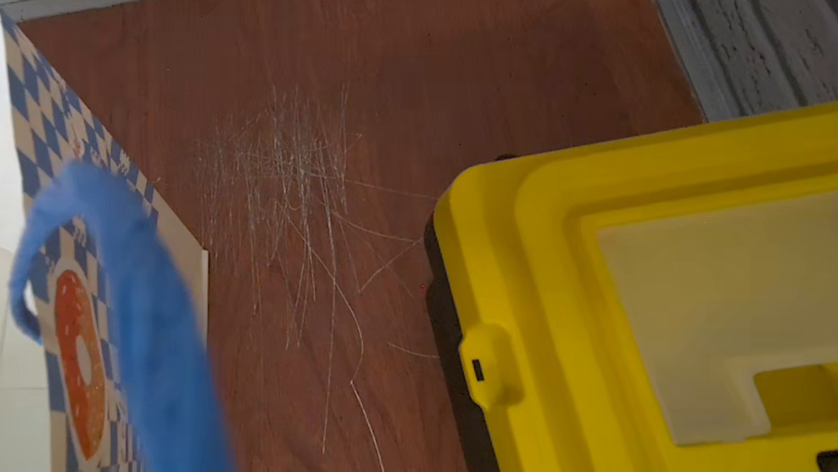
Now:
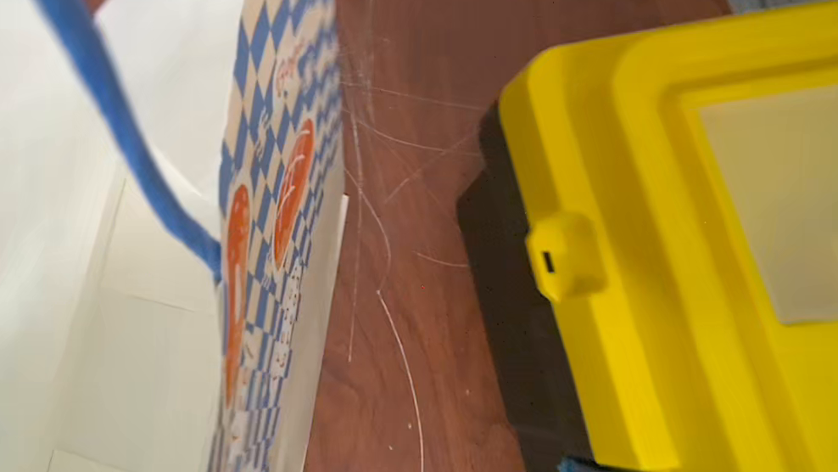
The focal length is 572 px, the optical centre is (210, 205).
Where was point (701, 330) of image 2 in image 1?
[602, 449]
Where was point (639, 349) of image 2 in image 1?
[553, 463]
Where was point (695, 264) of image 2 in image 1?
[597, 382]
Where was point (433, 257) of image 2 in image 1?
[405, 347]
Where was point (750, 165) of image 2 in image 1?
[649, 286]
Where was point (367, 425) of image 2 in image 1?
out of view
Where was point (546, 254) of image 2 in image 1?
[476, 362]
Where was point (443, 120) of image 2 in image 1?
[413, 211]
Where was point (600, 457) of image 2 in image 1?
out of view
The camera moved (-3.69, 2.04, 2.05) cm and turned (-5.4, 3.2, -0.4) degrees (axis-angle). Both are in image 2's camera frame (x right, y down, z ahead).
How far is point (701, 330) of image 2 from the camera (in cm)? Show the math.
Same point in image 1: (602, 449)
Lens distortion: small, but non-square pixels can throw off triangulation
Depth by eye ≈ 17.7 cm
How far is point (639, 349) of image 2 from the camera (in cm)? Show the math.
Same point in image 1: (553, 463)
Lens distortion: small, but non-square pixels can throw off triangulation
Depth by eye ≈ 19.4 cm
